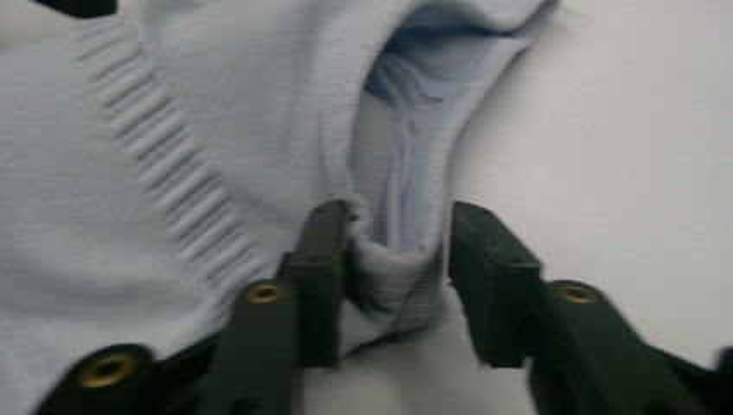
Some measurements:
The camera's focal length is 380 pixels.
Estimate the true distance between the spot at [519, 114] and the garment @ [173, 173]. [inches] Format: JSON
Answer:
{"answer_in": 5}
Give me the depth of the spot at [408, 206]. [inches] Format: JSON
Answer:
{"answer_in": 4}
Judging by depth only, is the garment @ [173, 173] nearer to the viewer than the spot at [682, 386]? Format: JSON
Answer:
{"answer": false}
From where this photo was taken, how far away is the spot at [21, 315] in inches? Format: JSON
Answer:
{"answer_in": 4}
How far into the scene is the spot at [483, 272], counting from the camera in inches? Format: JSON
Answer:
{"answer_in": 3}
